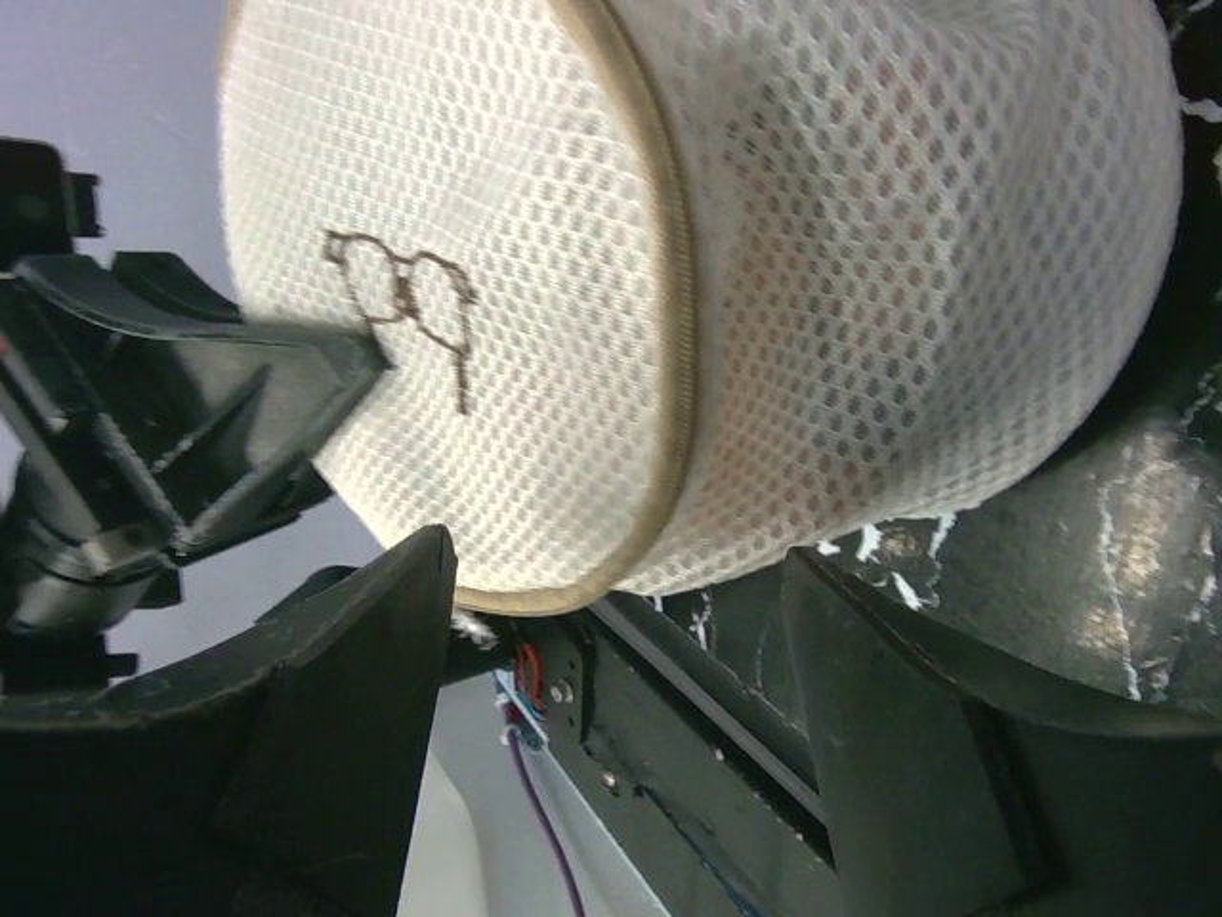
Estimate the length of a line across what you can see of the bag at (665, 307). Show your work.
Physical span ≈ 22.2 cm
Endpoints: (241, 307), (1150, 307)
Span in pixels = 1150 − 241 = 909 px
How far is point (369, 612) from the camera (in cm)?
10.5
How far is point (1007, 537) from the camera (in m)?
0.20
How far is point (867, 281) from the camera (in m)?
0.13
